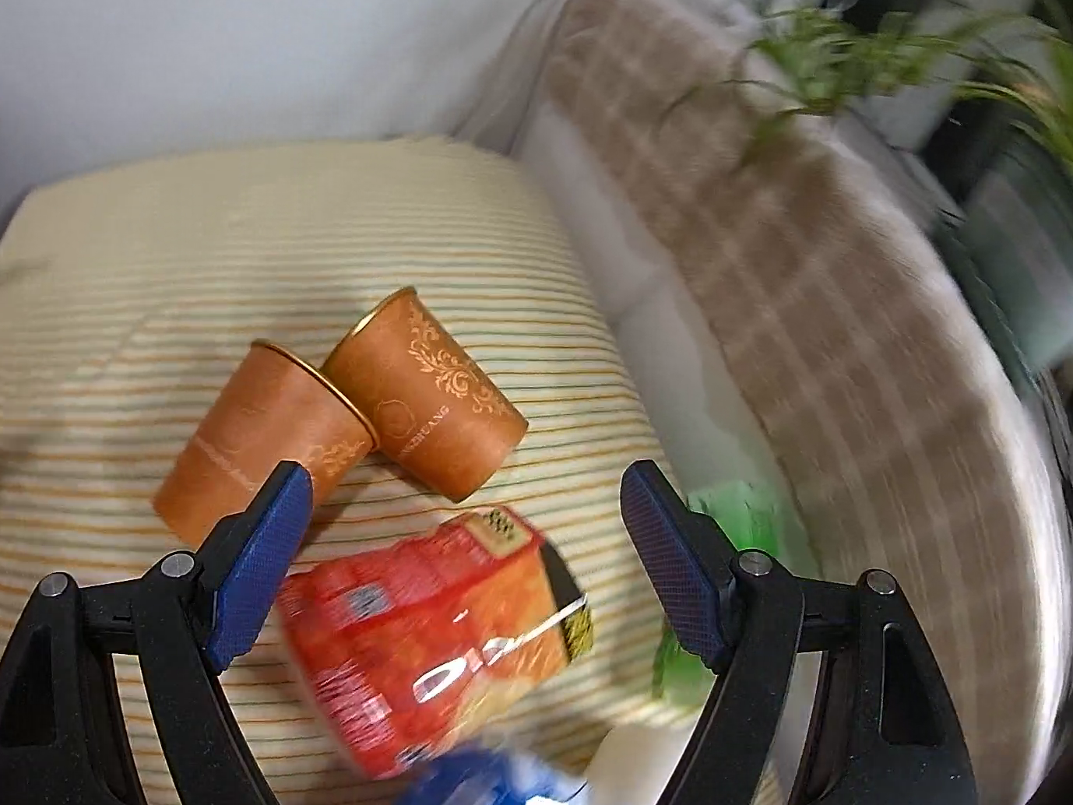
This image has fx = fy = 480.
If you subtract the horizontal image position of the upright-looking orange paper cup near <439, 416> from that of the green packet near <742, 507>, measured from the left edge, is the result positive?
yes
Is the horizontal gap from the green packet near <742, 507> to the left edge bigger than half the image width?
yes
